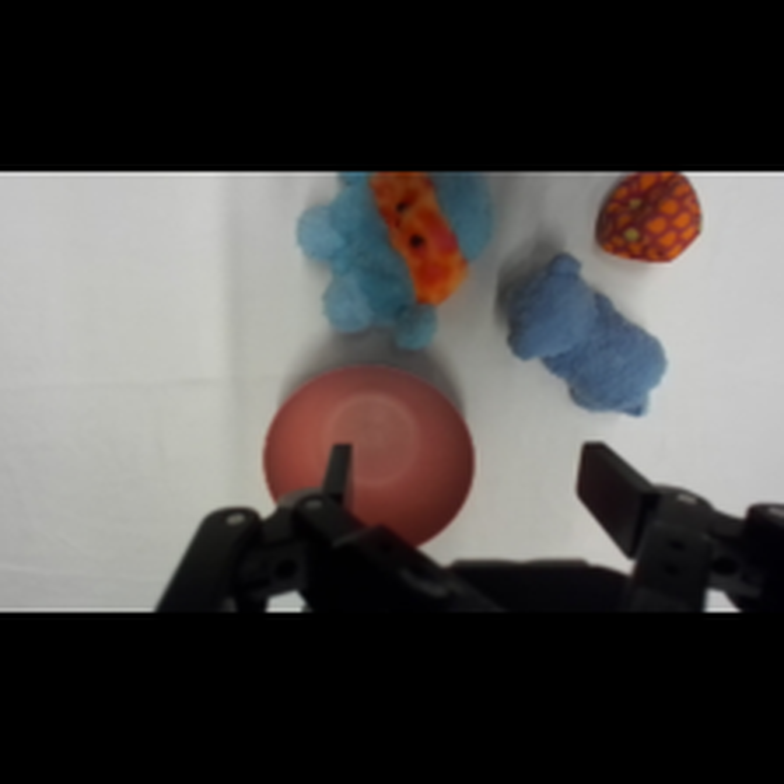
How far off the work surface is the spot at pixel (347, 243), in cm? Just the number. 6
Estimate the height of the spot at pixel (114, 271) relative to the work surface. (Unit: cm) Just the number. 0
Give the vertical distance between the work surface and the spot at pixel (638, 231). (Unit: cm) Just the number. 5
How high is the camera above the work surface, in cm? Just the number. 38
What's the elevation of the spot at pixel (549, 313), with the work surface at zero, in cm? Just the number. 7
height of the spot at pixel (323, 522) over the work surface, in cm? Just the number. 29
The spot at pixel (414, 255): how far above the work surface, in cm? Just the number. 7
